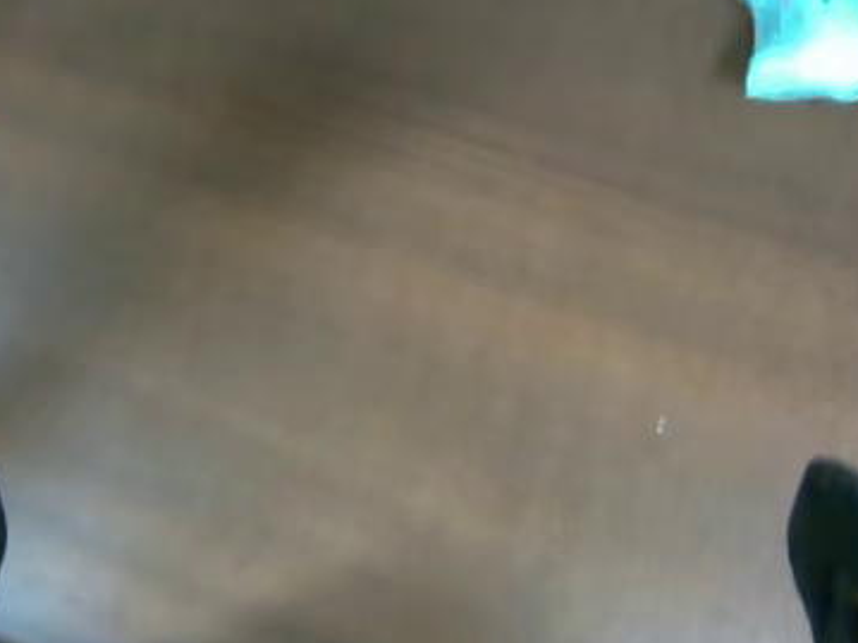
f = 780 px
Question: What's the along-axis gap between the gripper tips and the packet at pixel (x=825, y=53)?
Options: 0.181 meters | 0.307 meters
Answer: 0.307 meters

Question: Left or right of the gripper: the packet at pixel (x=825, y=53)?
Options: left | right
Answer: right

